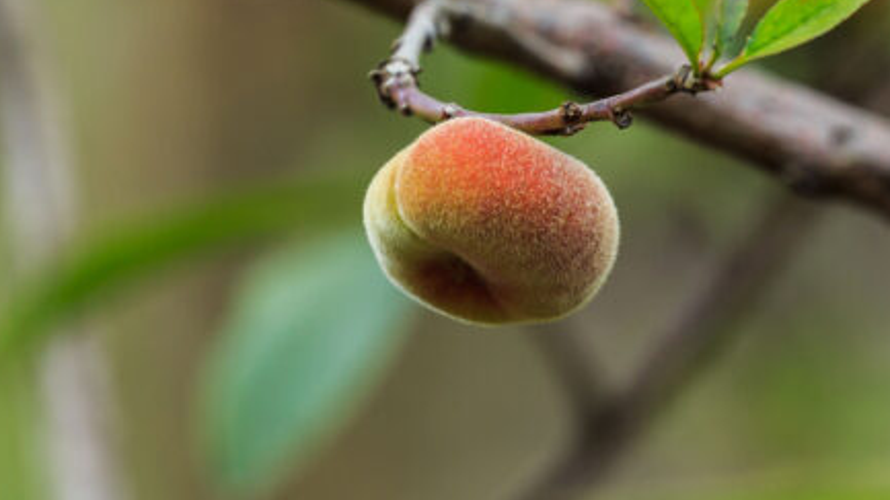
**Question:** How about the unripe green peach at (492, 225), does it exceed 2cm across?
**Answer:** yes

